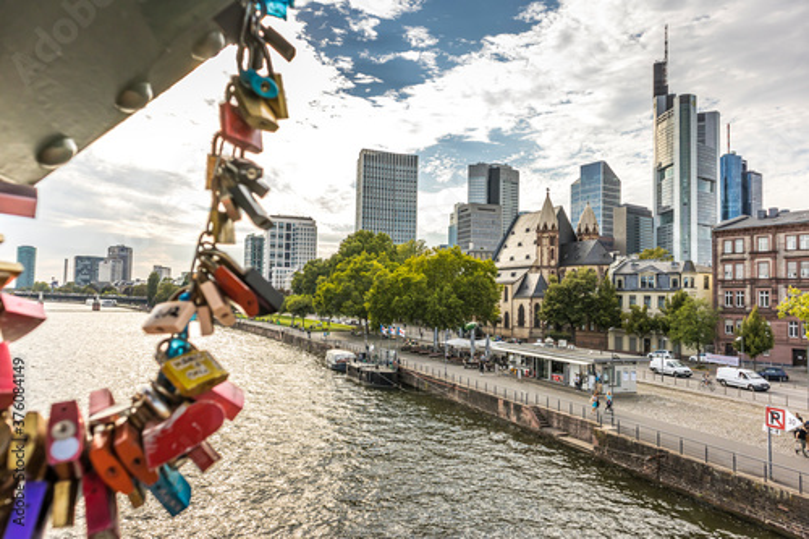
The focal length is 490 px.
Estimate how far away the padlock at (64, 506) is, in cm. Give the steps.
Edge pixels: (66, 479), (62, 527)
True size: about 21.0 cm
Apparent size = sqrt((66 - 62)^2 + (527 - 479)^2) = 48 px
Depth = focal length * true size / apparent size = 490 * 21.0 / 48 = 214.4 cm
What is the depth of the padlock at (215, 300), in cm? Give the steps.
Edge pixels: (207, 280), (229, 326)
True size: about 24.2 cm
Apparent size = sqrt((229 - 207)^2 + (326 - 280)^2) = 51 px
Depth = focal length * true size / apparent size = 490 * 24.2 / 51 = 232.5 cm
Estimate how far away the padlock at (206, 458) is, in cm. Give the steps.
Edge pixels: (195, 446), (212, 465)
True size: about 12.2 cm
Apparent size = sqrt((212 - 195)^2 + (465 - 446)^2) = 25 px
Depth = focal length * true size / apparent size = 490 * 12.2 / 25 = 239.1 cm
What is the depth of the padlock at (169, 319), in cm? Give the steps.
Edge pixels: (142, 329), (195, 307)
True size: about 26.4 cm
Apparent size = sqrt((195 - 142)^2 + (329 - 307)^2) = 57 px
Depth = focal length * true size / apparent size = 490 * 26.4 / 57 = 226.9 cm
